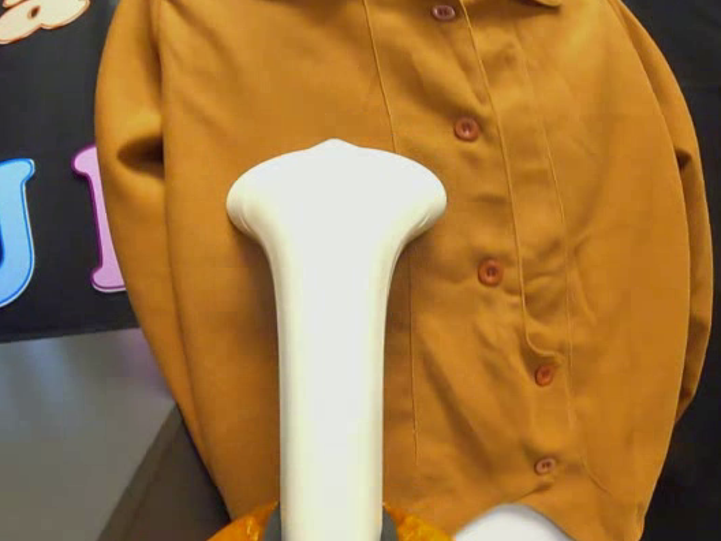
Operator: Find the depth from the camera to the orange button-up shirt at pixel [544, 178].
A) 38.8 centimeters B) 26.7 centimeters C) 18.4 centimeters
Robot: B) 26.7 centimeters
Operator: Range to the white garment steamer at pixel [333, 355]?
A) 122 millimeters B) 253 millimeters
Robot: A) 122 millimeters
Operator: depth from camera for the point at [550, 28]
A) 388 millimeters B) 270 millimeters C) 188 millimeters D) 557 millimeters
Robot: B) 270 millimeters
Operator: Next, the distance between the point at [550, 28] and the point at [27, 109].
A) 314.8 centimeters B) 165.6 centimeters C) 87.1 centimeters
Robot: C) 87.1 centimeters
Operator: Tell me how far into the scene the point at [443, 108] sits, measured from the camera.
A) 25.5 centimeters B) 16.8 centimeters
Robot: A) 25.5 centimeters
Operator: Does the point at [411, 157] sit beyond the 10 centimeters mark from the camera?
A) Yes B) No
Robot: A) Yes
